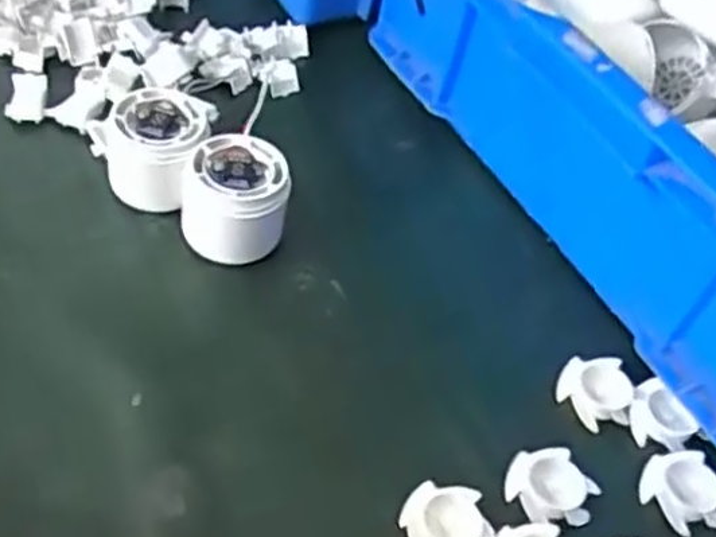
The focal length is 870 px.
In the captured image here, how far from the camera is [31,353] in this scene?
42.1cm

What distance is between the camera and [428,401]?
0.45 m

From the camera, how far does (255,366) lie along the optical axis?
17.20 inches

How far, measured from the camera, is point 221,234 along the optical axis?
46.8 cm

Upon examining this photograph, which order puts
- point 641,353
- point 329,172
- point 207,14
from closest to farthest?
point 641,353
point 329,172
point 207,14

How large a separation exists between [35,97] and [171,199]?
124mm

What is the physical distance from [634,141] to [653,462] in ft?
0.52

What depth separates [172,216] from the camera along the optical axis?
1.657 feet

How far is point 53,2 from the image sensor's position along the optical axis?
0.58 m

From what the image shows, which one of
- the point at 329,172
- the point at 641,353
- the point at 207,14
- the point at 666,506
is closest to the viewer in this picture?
the point at 666,506

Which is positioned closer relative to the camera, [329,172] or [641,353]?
[641,353]

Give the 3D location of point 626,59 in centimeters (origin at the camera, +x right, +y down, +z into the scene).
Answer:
(15.4, -12.1, 53.6)

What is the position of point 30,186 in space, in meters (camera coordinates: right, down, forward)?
(-0.197, -0.049, 0.503)

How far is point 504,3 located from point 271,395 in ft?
0.85

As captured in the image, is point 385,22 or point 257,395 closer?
point 257,395

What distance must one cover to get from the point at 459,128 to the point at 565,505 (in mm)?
263

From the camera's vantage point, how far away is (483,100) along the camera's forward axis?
1.824 ft

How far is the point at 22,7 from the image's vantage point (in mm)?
579

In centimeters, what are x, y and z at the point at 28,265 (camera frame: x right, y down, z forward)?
(-18.1, -0.1, 45.8)

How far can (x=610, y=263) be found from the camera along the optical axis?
0.50 meters

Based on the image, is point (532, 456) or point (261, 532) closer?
point (261, 532)

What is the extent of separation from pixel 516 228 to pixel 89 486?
309 mm

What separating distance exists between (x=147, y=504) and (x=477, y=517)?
15.2 centimetres
